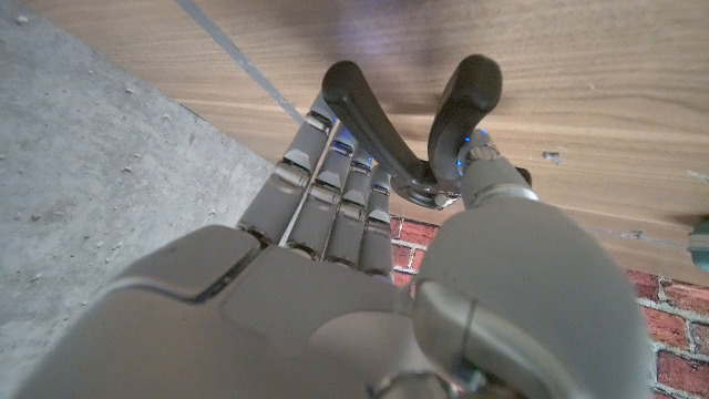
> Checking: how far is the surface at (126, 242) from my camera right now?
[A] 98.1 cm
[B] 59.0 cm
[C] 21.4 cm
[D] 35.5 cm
D
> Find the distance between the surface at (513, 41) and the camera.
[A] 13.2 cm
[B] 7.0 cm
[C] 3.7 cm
A
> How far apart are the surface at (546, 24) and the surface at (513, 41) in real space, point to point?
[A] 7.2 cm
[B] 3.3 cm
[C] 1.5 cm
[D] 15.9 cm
C
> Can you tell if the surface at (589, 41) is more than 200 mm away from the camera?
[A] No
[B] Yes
A
